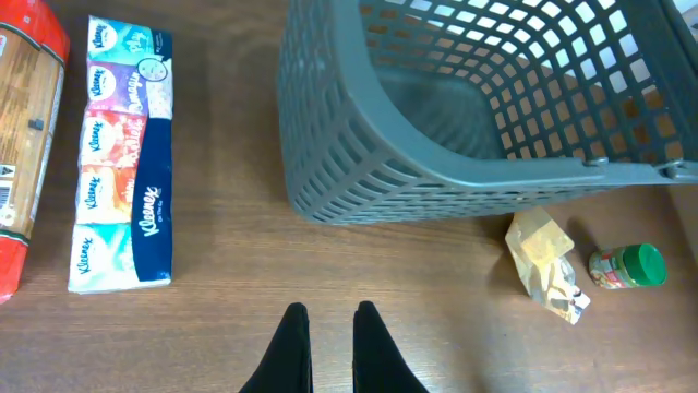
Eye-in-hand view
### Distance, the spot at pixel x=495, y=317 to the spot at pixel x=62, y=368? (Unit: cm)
49.8

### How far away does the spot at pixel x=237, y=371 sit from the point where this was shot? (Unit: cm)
35.1

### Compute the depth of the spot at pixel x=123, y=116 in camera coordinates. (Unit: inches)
13.1

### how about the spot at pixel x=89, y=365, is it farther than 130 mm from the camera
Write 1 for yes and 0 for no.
1

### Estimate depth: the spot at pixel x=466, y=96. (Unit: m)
0.550

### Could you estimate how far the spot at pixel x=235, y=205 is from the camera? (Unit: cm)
40.3

